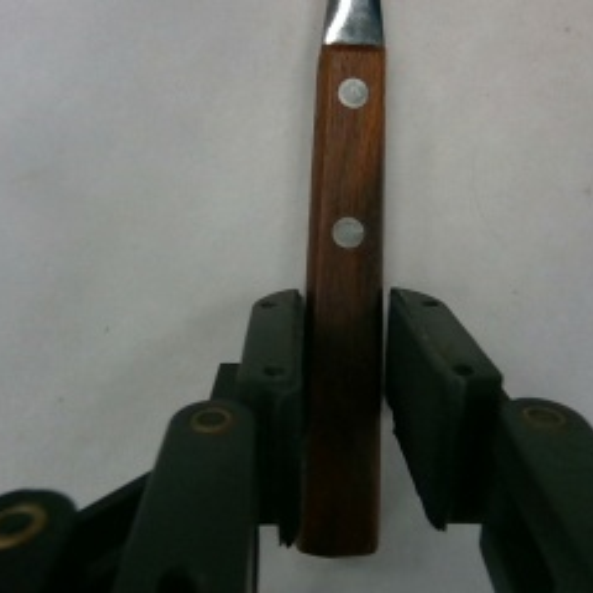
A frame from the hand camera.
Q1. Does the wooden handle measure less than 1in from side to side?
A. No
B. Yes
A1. B

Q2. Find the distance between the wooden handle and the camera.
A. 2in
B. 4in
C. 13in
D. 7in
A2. B

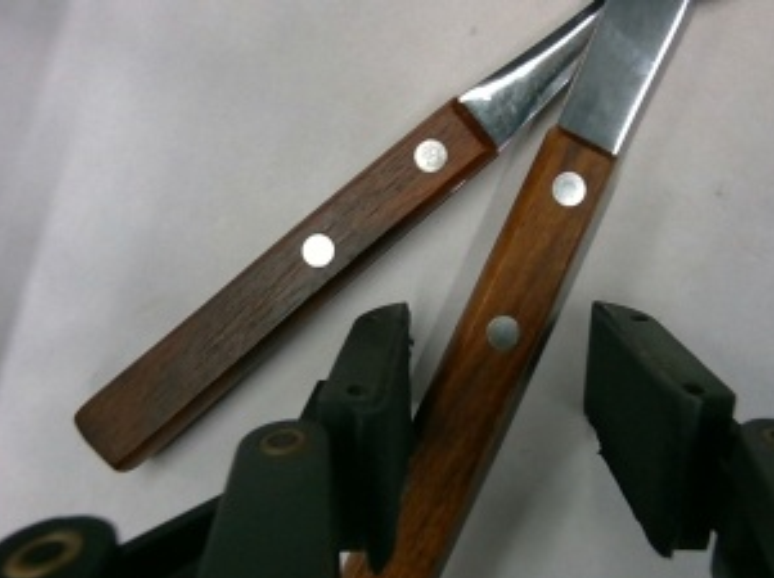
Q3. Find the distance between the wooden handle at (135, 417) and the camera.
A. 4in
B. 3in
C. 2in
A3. A

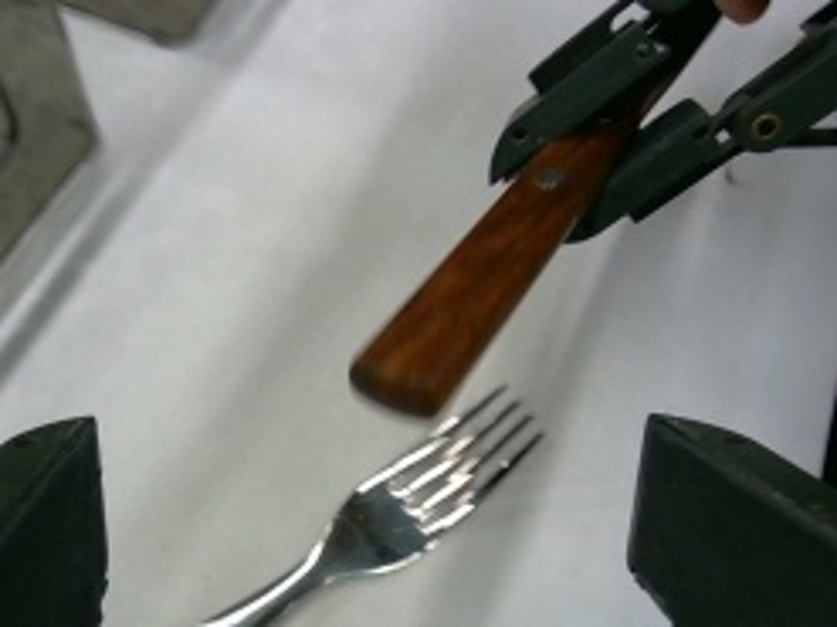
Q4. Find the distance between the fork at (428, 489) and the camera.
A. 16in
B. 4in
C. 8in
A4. C

